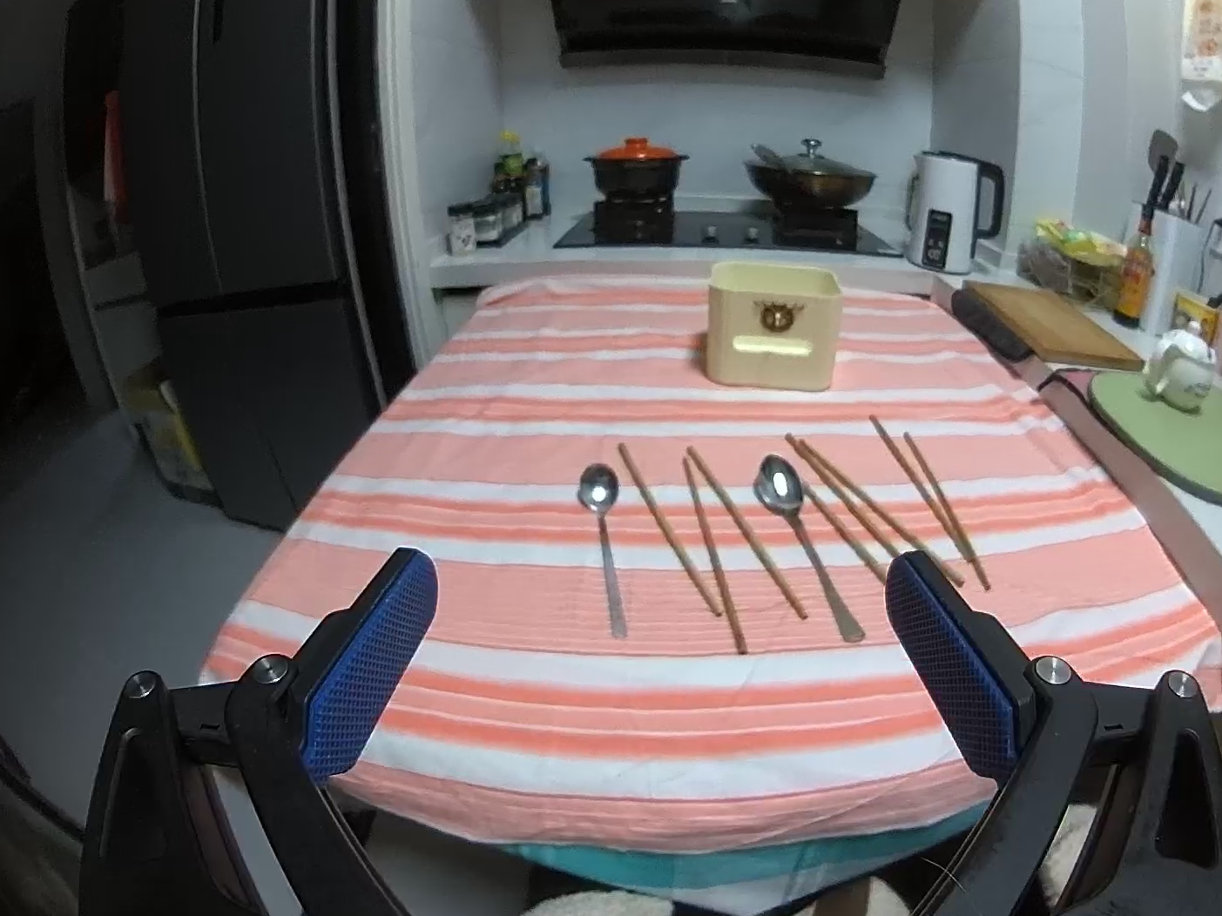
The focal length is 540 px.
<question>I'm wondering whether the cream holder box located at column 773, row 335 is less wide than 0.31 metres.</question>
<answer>Yes</answer>
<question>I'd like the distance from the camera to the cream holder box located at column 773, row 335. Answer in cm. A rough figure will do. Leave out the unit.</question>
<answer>62</answer>
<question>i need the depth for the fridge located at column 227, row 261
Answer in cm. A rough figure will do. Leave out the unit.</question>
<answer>96</answer>
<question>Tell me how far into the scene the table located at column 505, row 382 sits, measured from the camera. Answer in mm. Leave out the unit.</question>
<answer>670</answer>
